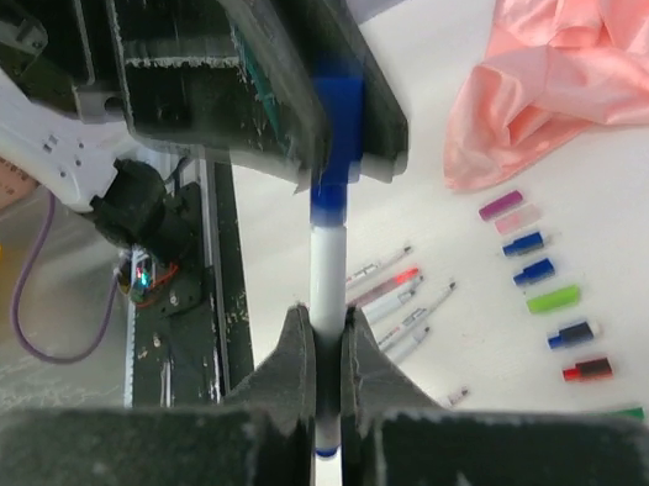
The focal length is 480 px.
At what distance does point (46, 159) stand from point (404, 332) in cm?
37.0

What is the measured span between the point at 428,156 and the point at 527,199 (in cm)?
12.2

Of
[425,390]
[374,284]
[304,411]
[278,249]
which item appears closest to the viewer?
[304,411]

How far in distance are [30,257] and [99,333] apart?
0.250m

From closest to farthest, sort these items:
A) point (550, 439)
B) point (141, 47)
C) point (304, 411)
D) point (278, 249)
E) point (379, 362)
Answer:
point (550, 439)
point (304, 411)
point (379, 362)
point (141, 47)
point (278, 249)

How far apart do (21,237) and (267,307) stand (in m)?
0.536

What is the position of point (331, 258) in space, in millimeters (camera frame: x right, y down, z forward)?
(2, 4, 111)

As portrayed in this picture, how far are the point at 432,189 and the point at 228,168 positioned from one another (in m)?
0.300

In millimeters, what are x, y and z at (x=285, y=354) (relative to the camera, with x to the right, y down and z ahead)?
(-8, 24, 102)

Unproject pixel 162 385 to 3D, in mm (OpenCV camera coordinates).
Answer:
(-180, 158, 533)

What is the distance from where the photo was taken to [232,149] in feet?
0.408

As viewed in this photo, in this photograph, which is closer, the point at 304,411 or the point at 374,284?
the point at 304,411

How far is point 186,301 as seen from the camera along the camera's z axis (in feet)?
1.871

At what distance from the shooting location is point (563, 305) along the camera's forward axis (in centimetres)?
39.7

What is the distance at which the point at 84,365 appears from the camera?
60.4cm

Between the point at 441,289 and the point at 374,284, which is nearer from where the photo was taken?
the point at 441,289

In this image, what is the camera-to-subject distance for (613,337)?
0.369 m

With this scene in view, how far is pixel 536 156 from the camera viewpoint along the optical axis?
1.555ft

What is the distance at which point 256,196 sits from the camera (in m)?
0.624

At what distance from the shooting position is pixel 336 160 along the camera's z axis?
4.00 inches

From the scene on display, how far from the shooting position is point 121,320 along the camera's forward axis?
0.615m

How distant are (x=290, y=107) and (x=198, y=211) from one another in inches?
22.19

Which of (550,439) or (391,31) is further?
(391,31)
